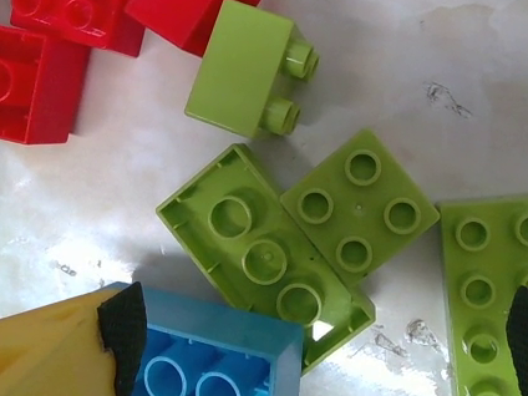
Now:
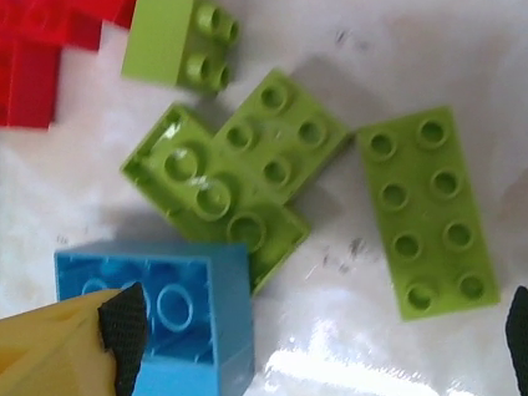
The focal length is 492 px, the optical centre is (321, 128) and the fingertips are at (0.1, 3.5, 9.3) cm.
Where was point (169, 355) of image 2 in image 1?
out of view
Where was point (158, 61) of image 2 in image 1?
[234, 103]
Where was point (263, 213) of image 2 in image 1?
[325, 288]
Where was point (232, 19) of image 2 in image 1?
[315, 53]
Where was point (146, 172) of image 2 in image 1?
[186, 215]
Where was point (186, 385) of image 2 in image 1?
out of view
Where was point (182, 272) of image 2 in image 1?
[233, 359]
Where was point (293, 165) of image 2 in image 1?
[375, 246]
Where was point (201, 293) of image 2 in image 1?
[251, 383]
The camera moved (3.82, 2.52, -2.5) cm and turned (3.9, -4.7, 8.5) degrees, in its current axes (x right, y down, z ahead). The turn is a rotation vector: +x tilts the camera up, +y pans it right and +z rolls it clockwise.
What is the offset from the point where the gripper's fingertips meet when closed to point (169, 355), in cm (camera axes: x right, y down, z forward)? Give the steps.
In image 1: out of view, so can't triangulate
Depth by eye ~ 14.3 cm
Right of the camera = (x - centre x) * depth / focal length = (169 - 321) * 14.3 / 492 = -4.4 cm
Down from the camera = (y - centre y) * depth / focal length = (355 - 128) * 14.3 / 492 = 6.6 cm
From the fingertips = (right, down, depth) - fingertips = (-4.4, 6.6, 14.3) - (0.1, 3.5, 9.3) = (-4.5, 3.1, 5.0) cm
Between the fingers? no
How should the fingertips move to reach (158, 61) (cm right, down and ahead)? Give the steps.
In image 1: (234, 103)
Lens distortion: small
Corrected for the turn = (234, 103) rotated by (-3.9, 4.7, -8.5) degrees = (275, 147)
Disparity in x = 275 - 158 = 117 px
Pixels from centre = 275 - 321 = -46 px
Depth = (focal length * move right - pixels from centre * move ahead) / disparity = (492 * 3.82 - (-46) * (-2.5)) / 117 = (1879.44 - 115) / 117 = 1764.44 / 117 = 15.1 cm
Right of the camera = (x - centre x) * depth / focal length = (158 - 321) * 15.1 / 492 = -5.0 cm
Down from the camera = (y - centre y) * depth / focal length = (61 - 128) * 15.1 / 492 = -2.1 cm
From the fingertips = (right, down, depth) - fingertips = (-5.0, -2.1, 15.1) - (0.1, 3.5, 9.3) = (-5.1, -5.6, 5.8) cm
Between the fingers? no
